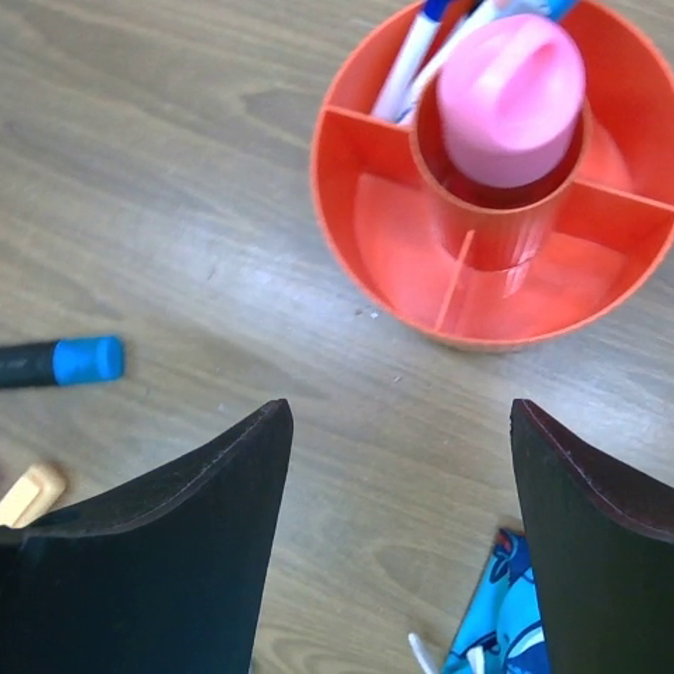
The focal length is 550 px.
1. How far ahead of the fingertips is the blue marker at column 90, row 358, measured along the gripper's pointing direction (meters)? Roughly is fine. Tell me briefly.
Approximately 0.11 meters.
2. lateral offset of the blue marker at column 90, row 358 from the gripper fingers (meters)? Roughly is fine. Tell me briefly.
0.18 meters to the left.
